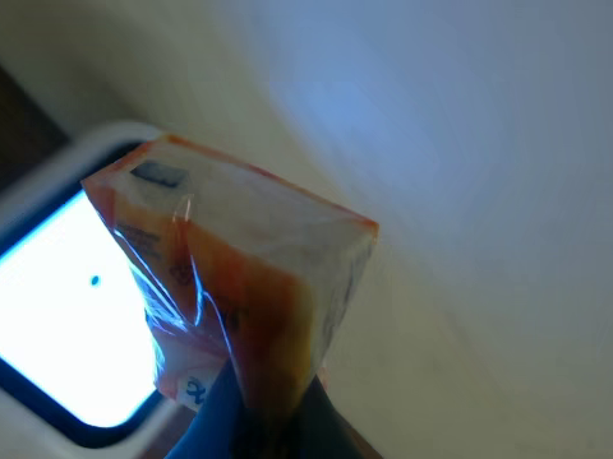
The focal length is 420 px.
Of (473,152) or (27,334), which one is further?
(473,152)

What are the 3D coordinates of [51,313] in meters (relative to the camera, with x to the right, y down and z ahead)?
(-0.079, 0.026, 0.122)

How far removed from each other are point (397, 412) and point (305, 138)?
22.7cm

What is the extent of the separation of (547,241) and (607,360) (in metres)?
0.082

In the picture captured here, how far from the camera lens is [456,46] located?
5.51 inches

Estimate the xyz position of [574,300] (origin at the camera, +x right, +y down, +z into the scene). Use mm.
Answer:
(118, 31, 195)

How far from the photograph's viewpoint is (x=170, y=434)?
143mm

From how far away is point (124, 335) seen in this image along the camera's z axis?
136mm

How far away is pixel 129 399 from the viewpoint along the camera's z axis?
0.135 metres

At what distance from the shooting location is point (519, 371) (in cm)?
23.9

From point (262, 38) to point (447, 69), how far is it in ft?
0.222

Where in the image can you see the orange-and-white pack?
(244, 276)

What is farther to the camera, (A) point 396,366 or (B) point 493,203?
(A) point 396,366

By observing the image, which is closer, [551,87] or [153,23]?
[551,87]

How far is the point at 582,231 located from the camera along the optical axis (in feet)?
0.562

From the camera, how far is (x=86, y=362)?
5.00 inches

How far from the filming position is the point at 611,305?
19.1 cm

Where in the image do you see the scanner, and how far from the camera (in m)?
[27,318], 0.117 m

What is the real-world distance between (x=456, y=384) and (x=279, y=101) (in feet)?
0.668
